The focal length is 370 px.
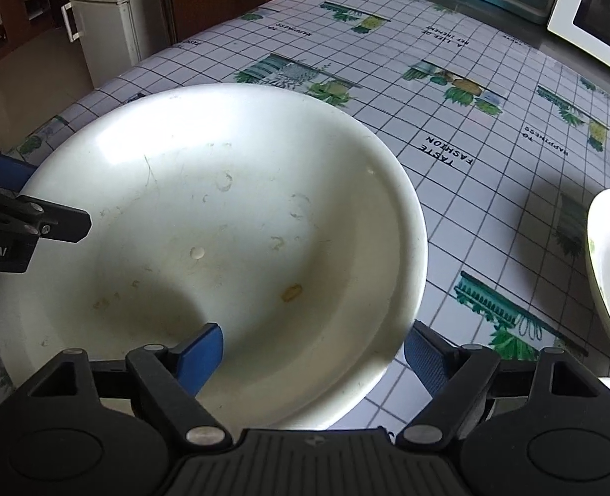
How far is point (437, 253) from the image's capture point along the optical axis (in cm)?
21.1

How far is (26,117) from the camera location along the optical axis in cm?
142.3

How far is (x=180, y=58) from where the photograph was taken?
1.085 ft

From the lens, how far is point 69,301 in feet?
0.507

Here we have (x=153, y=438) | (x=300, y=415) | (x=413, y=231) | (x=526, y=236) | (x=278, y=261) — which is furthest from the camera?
(x=526, y=236)

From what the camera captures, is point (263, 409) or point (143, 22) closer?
point (263, 409)

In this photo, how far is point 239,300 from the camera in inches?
6.75

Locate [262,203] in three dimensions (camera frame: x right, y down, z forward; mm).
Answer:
(-23, -23, 196)

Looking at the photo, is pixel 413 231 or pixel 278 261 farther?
pixel 278 261

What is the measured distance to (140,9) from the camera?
0.948 metres

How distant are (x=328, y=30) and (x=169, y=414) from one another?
16.97 inches

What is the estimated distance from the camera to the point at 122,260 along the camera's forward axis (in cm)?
17.8

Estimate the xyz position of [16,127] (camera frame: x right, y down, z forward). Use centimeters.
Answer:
(-145.3, -58.8, 137.7)

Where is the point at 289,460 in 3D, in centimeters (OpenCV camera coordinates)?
(-0.3, 3.3, 5.2)

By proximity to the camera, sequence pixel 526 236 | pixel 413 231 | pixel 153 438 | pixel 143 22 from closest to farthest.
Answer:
pixel 153 438 < pixel 413 231 < pixel 526 236 < pixel 143 22

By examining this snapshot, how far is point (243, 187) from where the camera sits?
20.0 cm

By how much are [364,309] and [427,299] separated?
0.062 metres

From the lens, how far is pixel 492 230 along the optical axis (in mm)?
223

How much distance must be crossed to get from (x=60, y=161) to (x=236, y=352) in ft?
0.520

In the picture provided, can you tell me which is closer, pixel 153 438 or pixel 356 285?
pixel 153 438

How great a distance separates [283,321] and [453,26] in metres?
0.438

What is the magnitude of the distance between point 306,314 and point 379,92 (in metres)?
0.228

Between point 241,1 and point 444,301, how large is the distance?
591 mm
